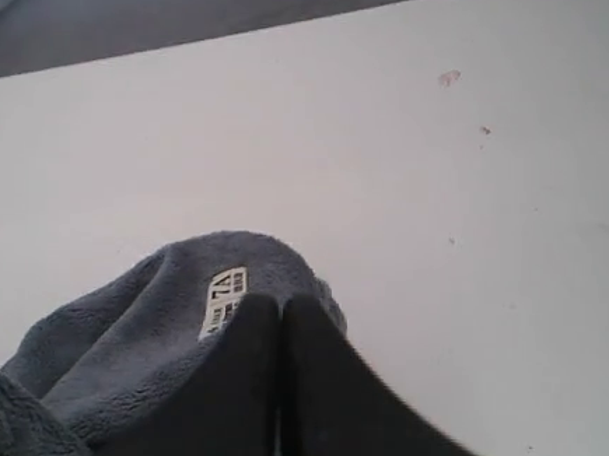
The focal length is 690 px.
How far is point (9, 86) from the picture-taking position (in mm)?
650

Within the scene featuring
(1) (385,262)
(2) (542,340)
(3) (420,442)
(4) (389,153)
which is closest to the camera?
(3) (420,442)

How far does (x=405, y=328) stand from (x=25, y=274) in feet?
0.81

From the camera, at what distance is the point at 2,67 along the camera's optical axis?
98.1cm

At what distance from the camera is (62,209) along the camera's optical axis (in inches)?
19.21

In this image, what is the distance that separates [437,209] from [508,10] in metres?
0.24

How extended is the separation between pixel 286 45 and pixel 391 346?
0.33 metres

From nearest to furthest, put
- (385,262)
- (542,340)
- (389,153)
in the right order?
(542,340) → (385,262) → (389,153)

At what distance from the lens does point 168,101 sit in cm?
56.6

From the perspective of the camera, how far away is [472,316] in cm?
35.3

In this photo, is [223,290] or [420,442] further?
[223,290]

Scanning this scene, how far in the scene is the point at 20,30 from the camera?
0.93m

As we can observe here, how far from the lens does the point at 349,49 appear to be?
1.861ft

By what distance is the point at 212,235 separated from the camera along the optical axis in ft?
1.24

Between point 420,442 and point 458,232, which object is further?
point 458,232

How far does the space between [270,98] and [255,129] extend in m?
0.04

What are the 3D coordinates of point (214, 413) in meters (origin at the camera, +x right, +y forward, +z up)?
(-0.010, 0.077, -0.020)

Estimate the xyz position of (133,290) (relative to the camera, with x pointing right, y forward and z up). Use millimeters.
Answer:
(-91, 367, -33)

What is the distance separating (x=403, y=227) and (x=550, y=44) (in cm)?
21.1

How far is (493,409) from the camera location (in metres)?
0.32

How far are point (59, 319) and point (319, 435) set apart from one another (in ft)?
0.98

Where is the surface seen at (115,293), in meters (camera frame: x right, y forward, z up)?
(-0.100, 0.363, -0.034)

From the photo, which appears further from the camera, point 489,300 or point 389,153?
point 389,153
